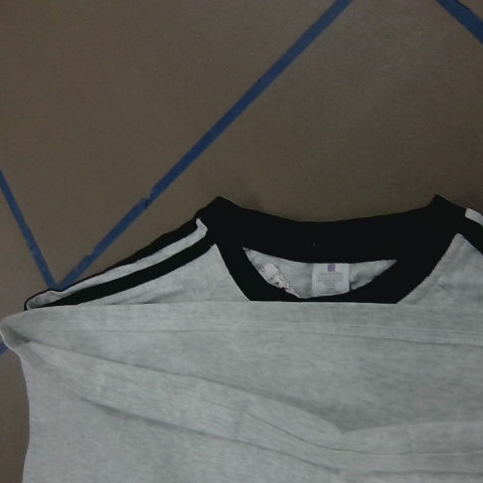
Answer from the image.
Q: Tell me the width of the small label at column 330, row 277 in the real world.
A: about 25 mm
